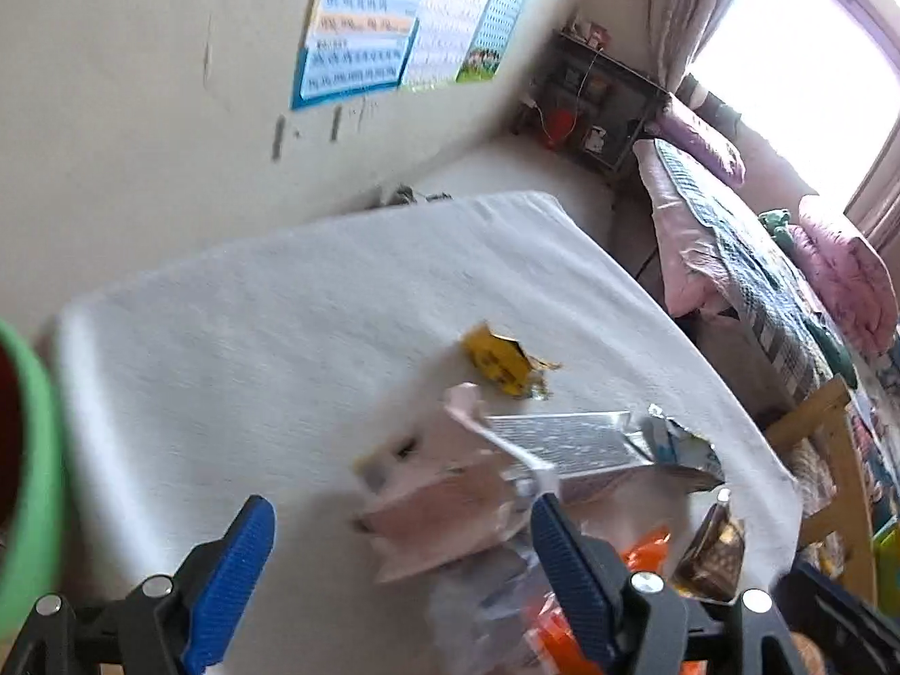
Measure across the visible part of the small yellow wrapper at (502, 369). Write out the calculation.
Actual size ≈ 3.1 cm
Opposite edges: (493, 385), (518, 342)
Apparent size = √((518 - 493)² + (385 - 342)²) = 50 px
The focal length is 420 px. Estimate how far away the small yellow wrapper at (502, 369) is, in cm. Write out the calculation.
Depth = focal length · actual size / apparent size = 420 · 3.1 / 50 = 26.0 cm
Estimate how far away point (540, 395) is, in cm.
27.9
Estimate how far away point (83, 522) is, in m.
0.140
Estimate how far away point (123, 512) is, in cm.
14.5
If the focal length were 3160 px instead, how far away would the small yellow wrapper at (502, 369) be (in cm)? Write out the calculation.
Depth = focal length · actual size / apparent size = 3160 · 3.1 / 50 = 195.9 cm
